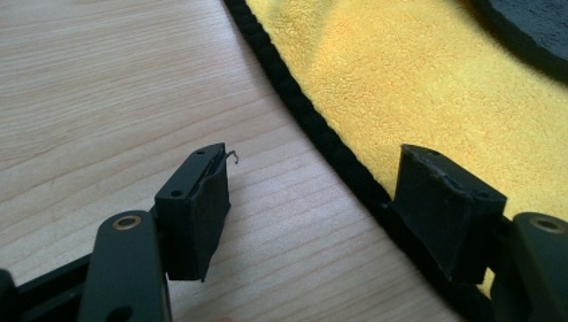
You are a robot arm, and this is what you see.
depth reading for the spot at 158,216 (cm): 7.1
lens-to-spot at 44,43 distance (cm): 14.1
larger camera distance the spot at 32,181 or the spot at 375,27: spot at 375,27
the yellow cloth at 429,86 / the spot at 375,27 distance (cm): 4.4
measured depth of the yellow cloth at 429,86 (cm): 13.5
the spot at 552,69 camera range (cm): 13.8
the spot at 62,154 depth value (cm): 11.4
